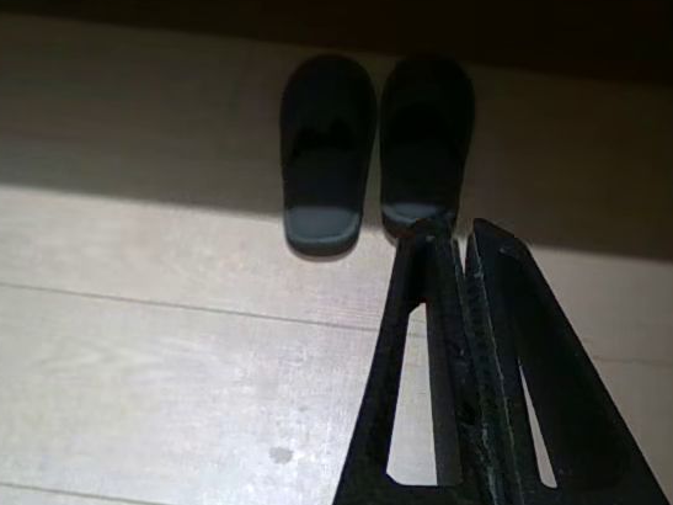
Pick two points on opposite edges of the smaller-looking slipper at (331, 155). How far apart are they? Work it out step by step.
Real size: about 9.8 cm
Opposite edges: (281, 155), (369, 155)
Size in the image = 369 - 281 = 88 px
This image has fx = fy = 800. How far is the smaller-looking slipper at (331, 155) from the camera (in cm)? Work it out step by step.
Distance from the camera = focal length * real size / size in the image = 800 * 9.8 / 88 = 89.1 cm
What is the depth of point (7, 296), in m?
0.792
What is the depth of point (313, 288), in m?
0.814
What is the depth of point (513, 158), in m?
0.916
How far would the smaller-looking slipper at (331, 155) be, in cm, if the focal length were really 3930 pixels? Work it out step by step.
Distance from the camera = focal length * real size / size in the image = 3930 * 9.8 / 88 = 437.7 cm
